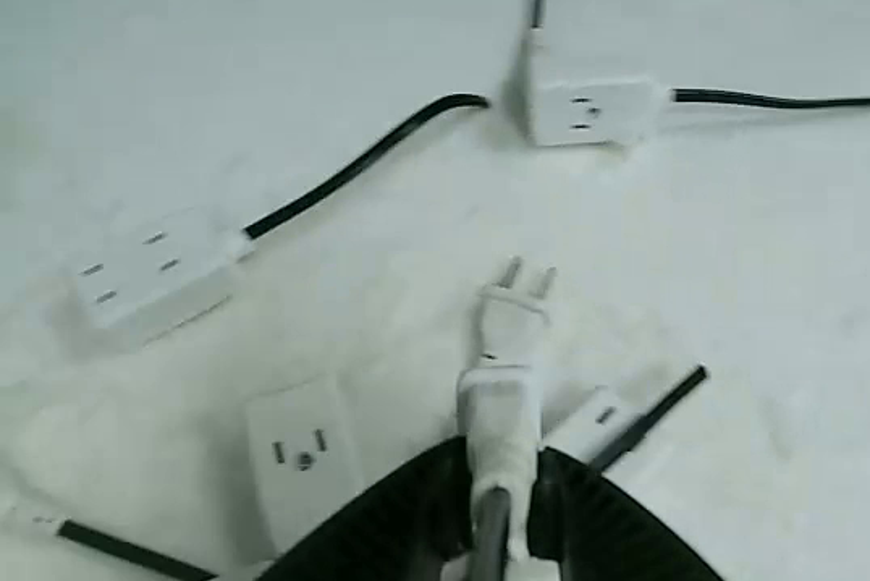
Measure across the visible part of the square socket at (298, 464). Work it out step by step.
Actual span: about 2.8 cm
Endpoints: (253, 475), (352, 451)
Span in the image = sqrt((352 - 253)^2 + (475 - 451)^2) = 102 px
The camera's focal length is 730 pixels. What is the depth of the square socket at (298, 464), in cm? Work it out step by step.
Distance = focal length * actual span / span in the image = 730 * 2.8 / 102 = 20.0 cm
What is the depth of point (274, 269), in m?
0.267
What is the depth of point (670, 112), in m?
0.308
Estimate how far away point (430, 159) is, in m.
0.301
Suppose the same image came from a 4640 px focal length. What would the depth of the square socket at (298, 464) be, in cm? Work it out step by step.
Distance = focal length * actual span / span in the image = 4640 * 2.8 / 102 = 127.4 cm
